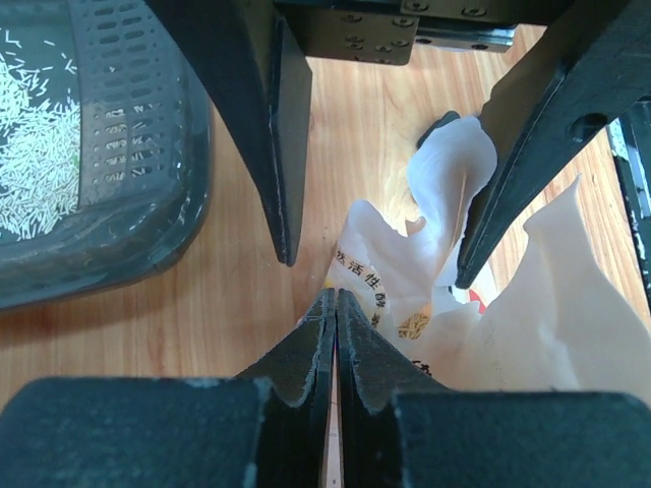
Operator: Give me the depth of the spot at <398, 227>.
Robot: About 0.331 meters.
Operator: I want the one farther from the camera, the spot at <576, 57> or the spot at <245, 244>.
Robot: The spot at <245, 244>.
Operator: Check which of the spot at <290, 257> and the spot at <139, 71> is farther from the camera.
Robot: The spot at <139, 71>.
